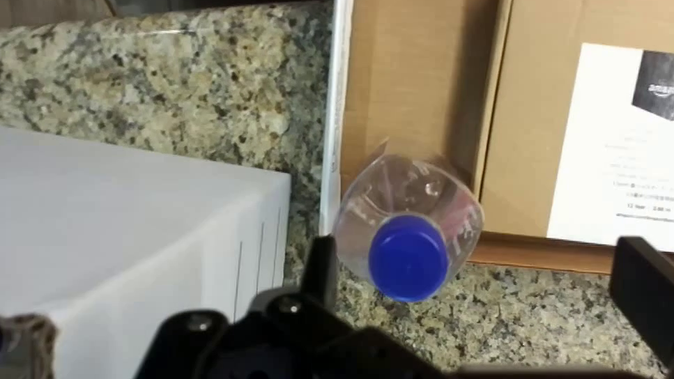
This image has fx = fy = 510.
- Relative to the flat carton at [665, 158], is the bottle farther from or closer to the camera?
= closer
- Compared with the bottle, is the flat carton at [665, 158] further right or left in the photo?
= right
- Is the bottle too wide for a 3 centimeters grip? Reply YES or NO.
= YES
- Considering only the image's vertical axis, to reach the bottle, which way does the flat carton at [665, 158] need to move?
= down
